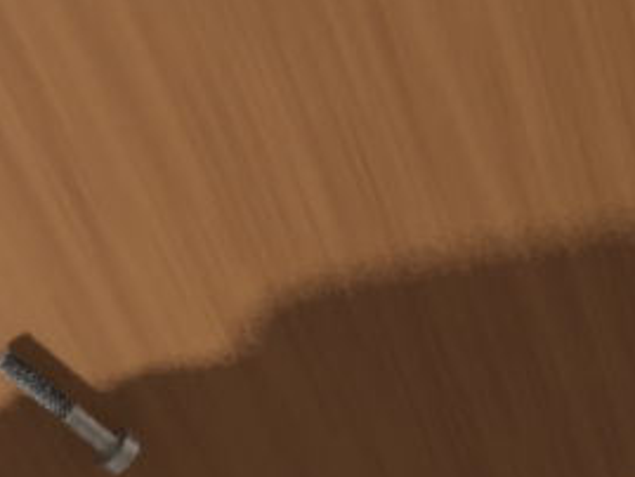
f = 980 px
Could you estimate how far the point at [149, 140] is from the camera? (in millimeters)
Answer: 151 mm
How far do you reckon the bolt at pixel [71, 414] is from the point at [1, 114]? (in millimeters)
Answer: 47 mm
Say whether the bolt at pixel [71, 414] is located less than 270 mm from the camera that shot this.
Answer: Yes
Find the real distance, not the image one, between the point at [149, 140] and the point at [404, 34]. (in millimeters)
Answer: 45 mm
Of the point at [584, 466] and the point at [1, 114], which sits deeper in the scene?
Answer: The point at [584, 466]
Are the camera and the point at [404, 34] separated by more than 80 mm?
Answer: Yes
